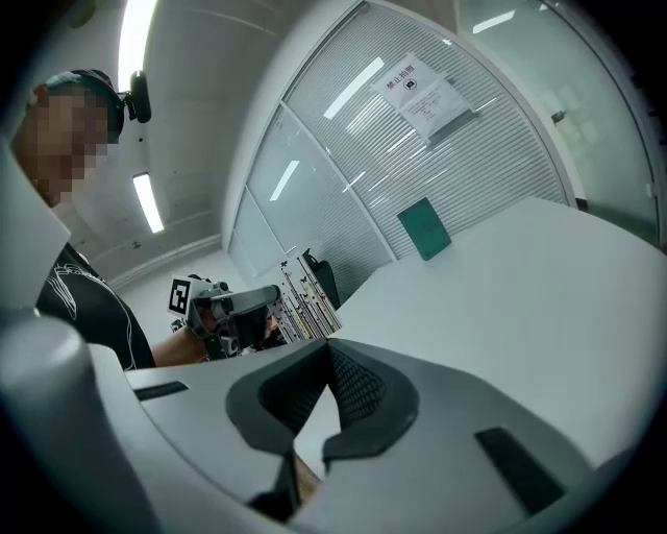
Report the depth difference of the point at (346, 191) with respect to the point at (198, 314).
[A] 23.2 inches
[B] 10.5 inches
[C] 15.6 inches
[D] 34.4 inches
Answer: D
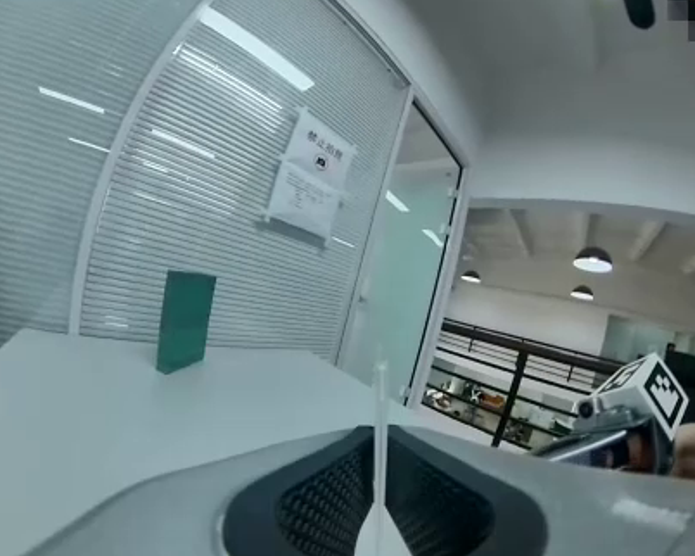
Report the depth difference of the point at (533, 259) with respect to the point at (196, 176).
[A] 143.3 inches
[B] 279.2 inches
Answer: A
